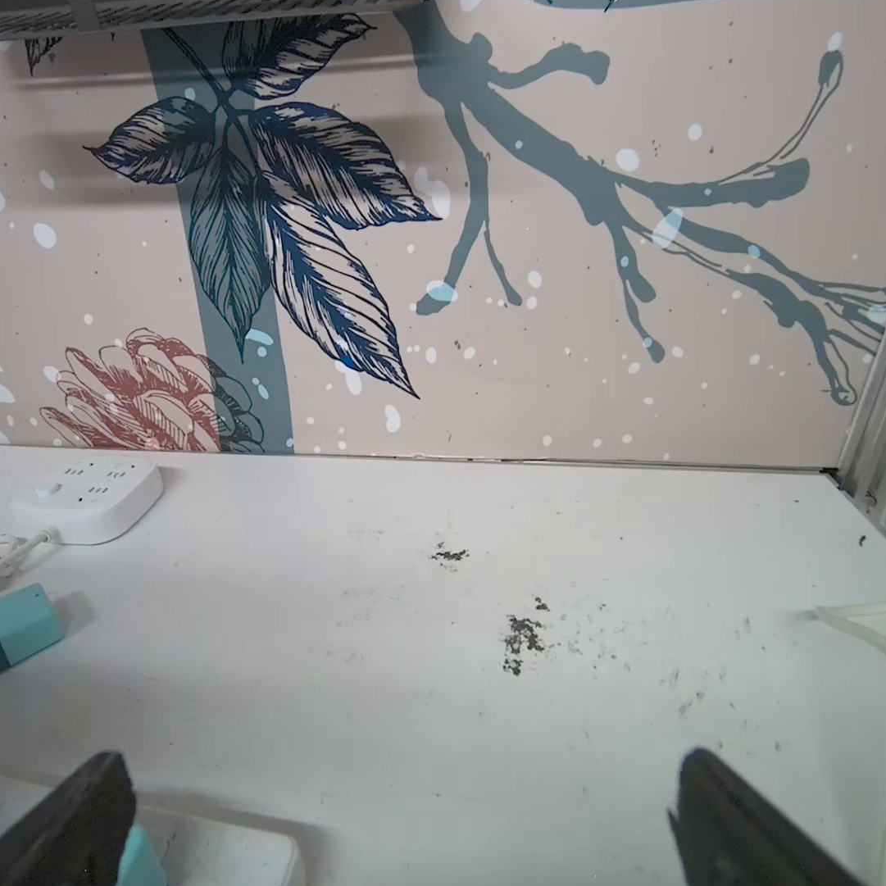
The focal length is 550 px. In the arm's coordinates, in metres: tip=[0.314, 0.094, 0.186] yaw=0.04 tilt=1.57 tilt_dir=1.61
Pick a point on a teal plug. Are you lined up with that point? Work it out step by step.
Teal plug: at (15, 624)
Where the gripper would land, going straight down: below the picture
Error right in the picture ≈ -0.245 m
Error up in the picture ≈ 0.208 m
Picture right, in the arm's axes = (cos(yaw), sin(yaw)) = (cos(0.04), sin(0.04)) = (0.999, 0.040)
Picture up, in the arm's axes = (-sin(yaw), cos(yaw)) = (-0.040, 0.999)
Move = error right × picture right + error up × picture up = -0.245 × (0.999, 0.040) + 0.208 × (-0.040, 0.999) = (-0.253, 0.198) m
Target = tip + move = (0.314, 0.094) + (-0.253, 0.198) = (0.061, 0.292) m
Length of the move = √((-0.253)² + 0.198²) = 0.321 m
Lined up (within 0.02 m)? 0.321 ≥ 0.02, so no
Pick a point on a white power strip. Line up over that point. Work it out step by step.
White power strip: at (91, 502)
Where the gripper would land, going straight down: below the picture
Error right in the picture ≈ -0.256 m
Error up in the picture ≈ 0.333 m
Picture right, in the arm's axes = (cos(yaw), sin(yaw)) = (cos(0.04), sin(0.04)) = (0.999, 0.040)
Picture up, in the arm's axes = (-sin(yaw), cos(yaw)) = (-0.040, 0.999)
Move = error right × picture right + error up × picture up = -0.256 × (0.999, 0.040) + 0.333 × (-0.040, 0.999) = (-0.269, 0.322) m
Target = tip + move = (0.314, 0.094) + (-0.269, 0.322) = (0.045, 0.416) m
Length of the move = √((-0.269)² + 0.322²) = 0.420 m
Lined up before moving (within 0.02 m)? 0.420 ≥ 0.02, so no
